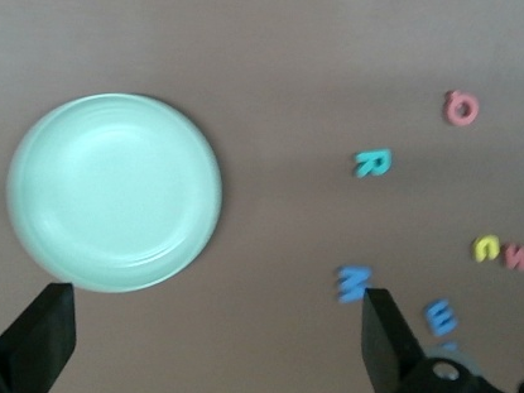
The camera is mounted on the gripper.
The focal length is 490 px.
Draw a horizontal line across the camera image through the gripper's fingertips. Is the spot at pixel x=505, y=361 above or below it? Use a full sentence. In the camera image, the spot at pixel x=505, y=361 is below the gripper's fingertips.
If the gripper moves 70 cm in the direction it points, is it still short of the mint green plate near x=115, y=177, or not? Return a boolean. false
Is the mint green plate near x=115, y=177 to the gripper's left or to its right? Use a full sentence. To center on the mint green plate near x=115, y=177, the arm must translate left.
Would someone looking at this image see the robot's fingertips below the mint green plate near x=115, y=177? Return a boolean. True.
